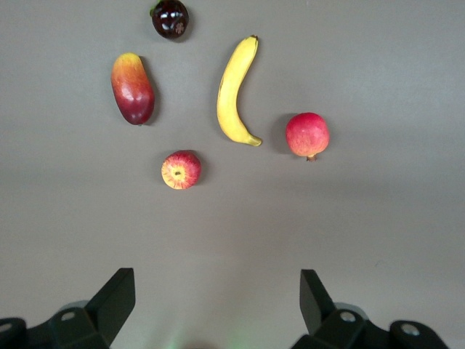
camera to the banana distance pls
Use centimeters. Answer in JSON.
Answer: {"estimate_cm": 47.8}
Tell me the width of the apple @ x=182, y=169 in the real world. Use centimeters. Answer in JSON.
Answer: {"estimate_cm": 7.2}
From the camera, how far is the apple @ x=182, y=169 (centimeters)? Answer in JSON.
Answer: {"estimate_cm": 49.8}
